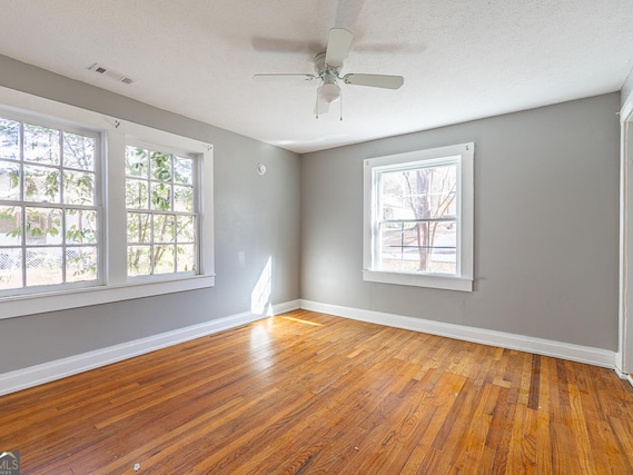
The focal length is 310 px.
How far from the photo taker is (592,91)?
2.92m

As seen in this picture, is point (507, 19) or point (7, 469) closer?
point (7, 469)

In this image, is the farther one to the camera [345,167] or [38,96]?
[345,167]

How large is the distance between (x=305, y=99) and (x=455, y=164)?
1.99m

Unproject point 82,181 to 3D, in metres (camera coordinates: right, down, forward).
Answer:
(-2.14, -0.51, 2.74)

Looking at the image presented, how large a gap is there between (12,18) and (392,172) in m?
3.84

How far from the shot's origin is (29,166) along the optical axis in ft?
7.95

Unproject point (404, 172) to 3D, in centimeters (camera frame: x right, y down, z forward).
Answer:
(117, -87, 419)

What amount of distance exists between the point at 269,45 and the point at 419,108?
5.89 ft

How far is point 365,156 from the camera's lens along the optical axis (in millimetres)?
4433

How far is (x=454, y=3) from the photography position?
5.90 ft

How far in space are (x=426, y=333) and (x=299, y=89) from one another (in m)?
3.15

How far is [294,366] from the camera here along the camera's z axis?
9.33 feet

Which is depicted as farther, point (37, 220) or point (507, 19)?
point (37, 220)

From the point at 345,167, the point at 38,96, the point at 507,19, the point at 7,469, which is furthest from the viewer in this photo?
the point at 345,167

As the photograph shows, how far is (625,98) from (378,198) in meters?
2.49

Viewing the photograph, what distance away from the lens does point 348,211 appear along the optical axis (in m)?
4.59

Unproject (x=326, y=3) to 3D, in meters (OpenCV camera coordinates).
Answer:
(0.05, -1.34, 1.77)

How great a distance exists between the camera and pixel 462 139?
369 centimetres

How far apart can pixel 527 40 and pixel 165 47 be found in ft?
8.23

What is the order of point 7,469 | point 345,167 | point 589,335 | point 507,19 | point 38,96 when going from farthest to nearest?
1. point 345,167
2. point 589,335
3. point 38,96
4. point 507,19
5. point 7,469

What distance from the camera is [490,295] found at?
351cm

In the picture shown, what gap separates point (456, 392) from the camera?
8.01 feet
